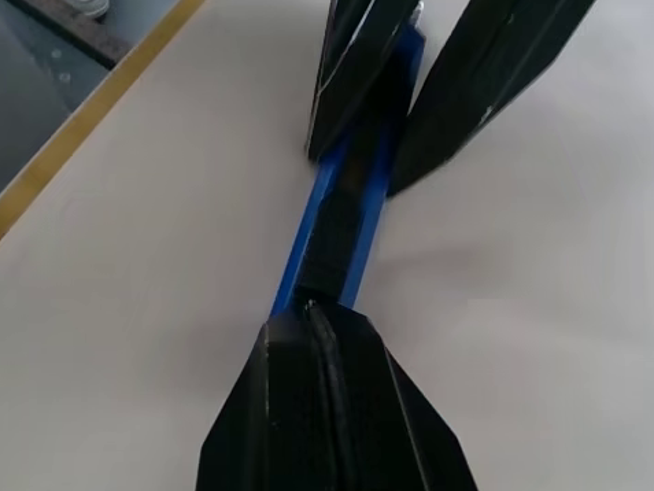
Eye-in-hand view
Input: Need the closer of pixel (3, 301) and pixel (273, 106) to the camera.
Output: pixel (3, 301)
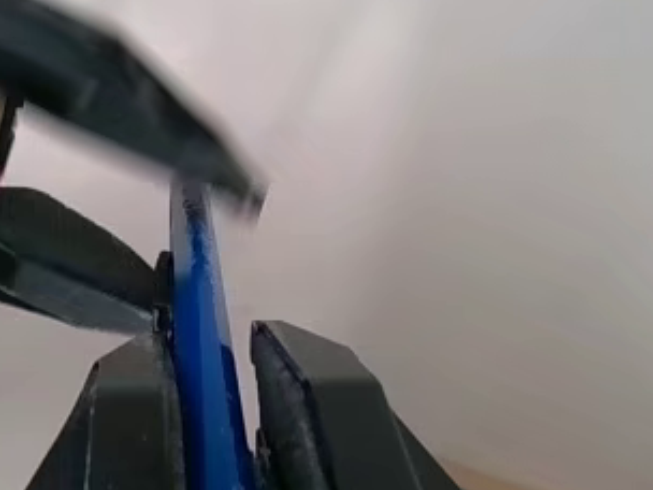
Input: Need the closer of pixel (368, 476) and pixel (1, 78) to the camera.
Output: pixel (368, 476)
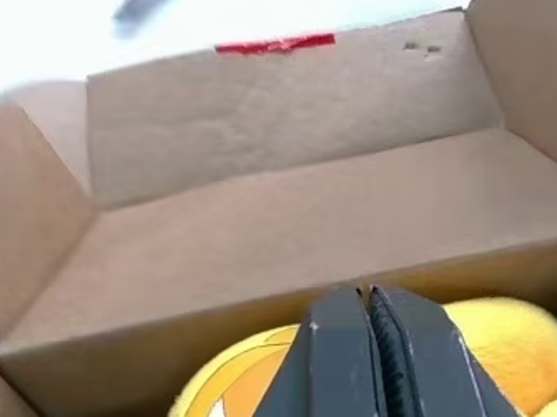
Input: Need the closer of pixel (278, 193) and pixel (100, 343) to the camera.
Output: pixel (100, 343)
